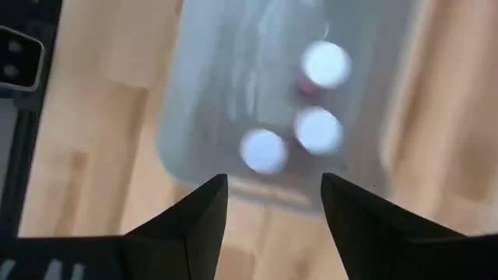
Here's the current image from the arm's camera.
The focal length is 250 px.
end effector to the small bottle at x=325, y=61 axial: 62 mm
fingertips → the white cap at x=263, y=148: 49 mm
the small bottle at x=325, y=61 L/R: right
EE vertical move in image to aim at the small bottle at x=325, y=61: up
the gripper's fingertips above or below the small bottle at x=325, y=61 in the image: below
